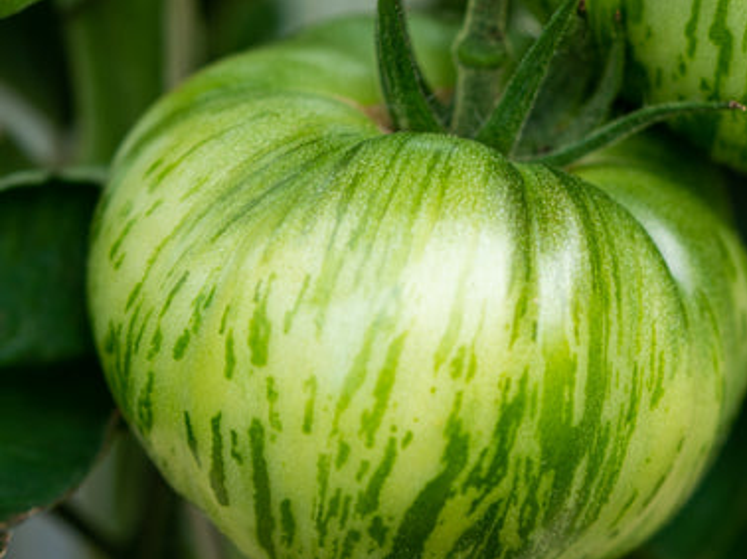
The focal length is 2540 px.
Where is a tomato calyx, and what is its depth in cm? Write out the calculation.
Pixel: (518, 91)
Edge pixels: (376, 40), (740, 107)
Size in pixels = √((740 − 376)² + (107 − 40)²) = 370 px
True size ≈ 4.8 cm
Depth = focal length × true size / size in pixels = 2540 × 4.8 / 370 = 33.0 cm
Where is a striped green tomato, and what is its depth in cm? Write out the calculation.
Pixel: (410, 328)
Edge pixels: (95, 234), (724, 423)
Size in pixels = √((724 − 95)² + (423 − 234)²) = 657 px
True size ≈ 8.1 cm
Depth = focal length × true size / size in pixels = 2540 × 8.1 / 657 = 31.3 cm
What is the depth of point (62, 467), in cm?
35.3
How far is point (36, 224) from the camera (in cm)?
36.1
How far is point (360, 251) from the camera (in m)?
0.306
